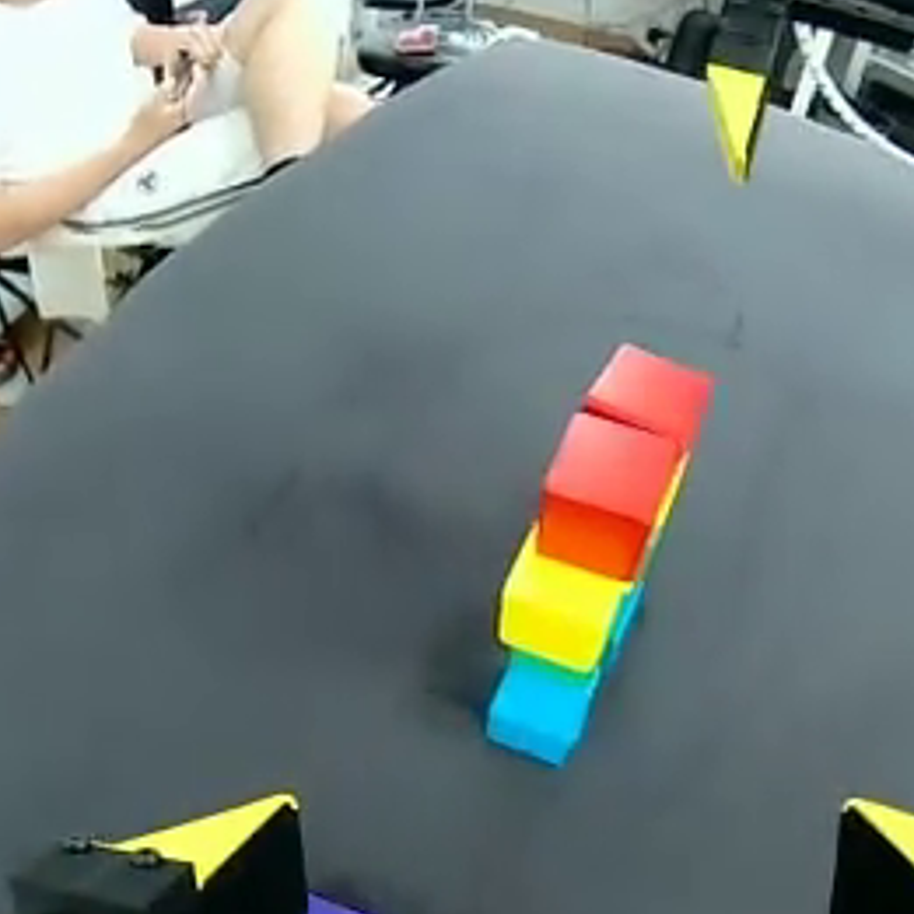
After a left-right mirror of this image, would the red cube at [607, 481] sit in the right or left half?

left

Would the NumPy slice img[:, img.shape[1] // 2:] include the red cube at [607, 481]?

yes

